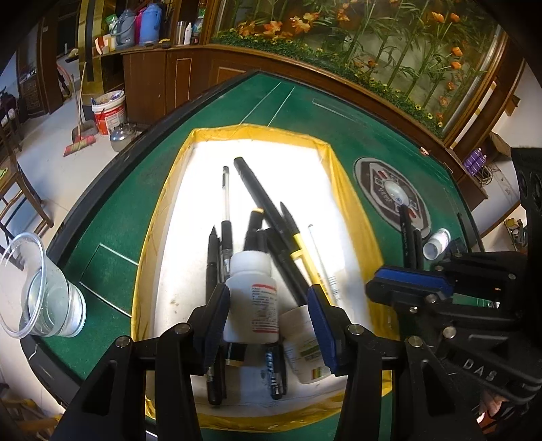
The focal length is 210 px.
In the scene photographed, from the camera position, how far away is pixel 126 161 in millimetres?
204

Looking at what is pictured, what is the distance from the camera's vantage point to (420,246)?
25.0 centimetres

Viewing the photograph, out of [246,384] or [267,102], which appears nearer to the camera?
[246,384]

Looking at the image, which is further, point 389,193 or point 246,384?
point 389,193

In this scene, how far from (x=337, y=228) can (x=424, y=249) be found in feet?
0.561

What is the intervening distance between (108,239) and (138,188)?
70 mm

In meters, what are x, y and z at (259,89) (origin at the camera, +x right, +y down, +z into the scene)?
(-0.022, -0.368, 0.436)

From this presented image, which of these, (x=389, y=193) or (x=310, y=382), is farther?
(x=389, y=193)

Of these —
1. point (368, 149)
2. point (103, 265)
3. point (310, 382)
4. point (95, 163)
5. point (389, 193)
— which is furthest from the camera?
point (95, 163)

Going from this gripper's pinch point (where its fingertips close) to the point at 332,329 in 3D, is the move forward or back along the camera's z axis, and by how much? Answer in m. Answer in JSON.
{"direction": "back", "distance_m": 0.052}

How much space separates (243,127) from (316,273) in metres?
0.191

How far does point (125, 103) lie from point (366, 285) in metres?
1.919

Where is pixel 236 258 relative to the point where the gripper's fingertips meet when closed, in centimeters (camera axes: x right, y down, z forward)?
(-2.1, -1.8, 1.0)

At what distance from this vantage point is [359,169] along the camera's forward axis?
329 millimetres

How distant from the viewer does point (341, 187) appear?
22.9cm

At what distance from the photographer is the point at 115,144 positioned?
1.114m

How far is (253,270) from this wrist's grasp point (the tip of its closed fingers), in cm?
1.5

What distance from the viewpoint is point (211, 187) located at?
8.57 inches

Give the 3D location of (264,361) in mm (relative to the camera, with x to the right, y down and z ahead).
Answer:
(-3, 99, 141)

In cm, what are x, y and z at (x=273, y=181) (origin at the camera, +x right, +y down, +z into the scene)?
(0.7, -6.2, 24.4)

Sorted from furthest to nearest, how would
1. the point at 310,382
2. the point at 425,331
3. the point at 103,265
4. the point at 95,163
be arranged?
the point at 95,163
the point at 103,265
the point at 310,382
the point at 425,331

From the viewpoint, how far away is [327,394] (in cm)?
12.9

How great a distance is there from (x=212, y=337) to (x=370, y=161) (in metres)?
0.405

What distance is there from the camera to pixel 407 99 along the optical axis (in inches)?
36.30

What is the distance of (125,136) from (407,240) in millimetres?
1653

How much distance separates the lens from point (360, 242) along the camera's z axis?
19.3cm

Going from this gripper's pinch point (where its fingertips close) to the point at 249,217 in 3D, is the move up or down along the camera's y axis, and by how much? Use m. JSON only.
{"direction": "up", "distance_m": 0.051}
